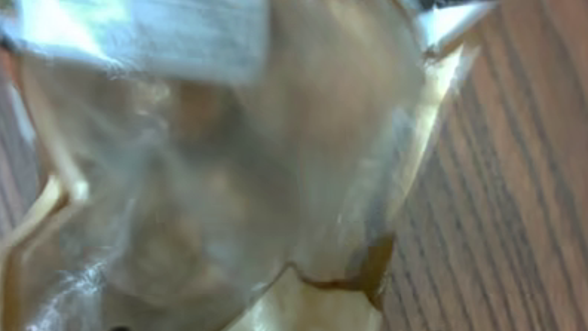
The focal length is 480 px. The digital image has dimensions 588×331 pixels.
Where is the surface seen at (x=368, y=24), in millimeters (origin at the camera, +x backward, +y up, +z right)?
(-151, 44, 23)

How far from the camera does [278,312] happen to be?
0.499 feet

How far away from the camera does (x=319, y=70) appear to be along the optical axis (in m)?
0.150

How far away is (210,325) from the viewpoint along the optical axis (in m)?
0.149

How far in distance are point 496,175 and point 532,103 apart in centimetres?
2.8

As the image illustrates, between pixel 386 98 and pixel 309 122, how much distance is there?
0.027 meters

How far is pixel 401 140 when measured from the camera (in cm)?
16.2

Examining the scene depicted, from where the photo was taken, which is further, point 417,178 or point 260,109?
point 417,178

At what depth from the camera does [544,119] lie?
0.169 metres

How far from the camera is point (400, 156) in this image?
0.162 metres

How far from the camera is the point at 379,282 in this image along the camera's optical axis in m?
0.167

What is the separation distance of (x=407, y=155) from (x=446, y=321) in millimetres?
63

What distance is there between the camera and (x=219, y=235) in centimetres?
14.8

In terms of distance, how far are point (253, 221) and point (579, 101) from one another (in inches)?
4.80

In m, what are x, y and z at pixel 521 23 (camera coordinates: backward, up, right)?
(-0.165, 0.048, 0.078)

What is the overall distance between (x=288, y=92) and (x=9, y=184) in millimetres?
93

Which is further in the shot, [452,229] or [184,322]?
[452,229]

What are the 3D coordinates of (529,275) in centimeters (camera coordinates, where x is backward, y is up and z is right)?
(-17.4, -4.0, 8.6)

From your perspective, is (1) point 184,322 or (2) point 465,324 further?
(2) point 465,324

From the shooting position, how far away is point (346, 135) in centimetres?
15.6

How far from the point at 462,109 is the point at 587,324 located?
0.096 m
